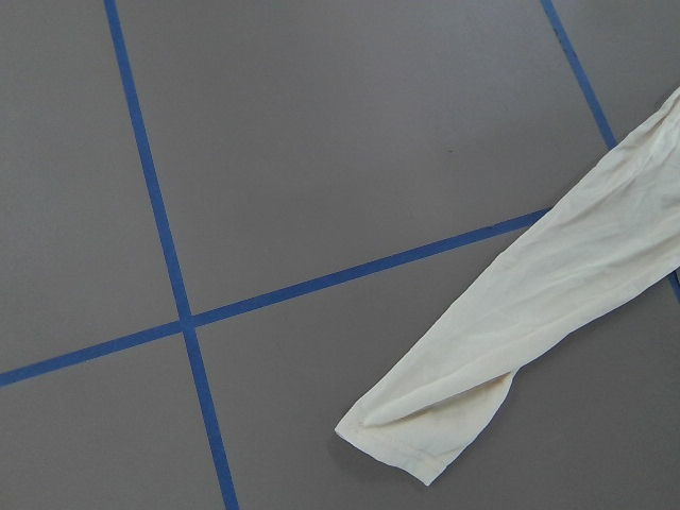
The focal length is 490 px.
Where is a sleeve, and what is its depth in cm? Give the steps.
Position in the image: (606, 243)
Endpoints: (501, 253), (573, 330)
Size in the image = sqrt((573 - 501)**2 + (330 - 253)**2) = 105 px
Physical size ~ 8.2 cm
Distance = focal length * physical size / size in the image = 490 * 8.2 / 105 = 38.3 cm
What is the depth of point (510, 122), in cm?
44.6
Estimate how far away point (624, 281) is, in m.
0.41
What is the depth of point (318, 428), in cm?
38.3
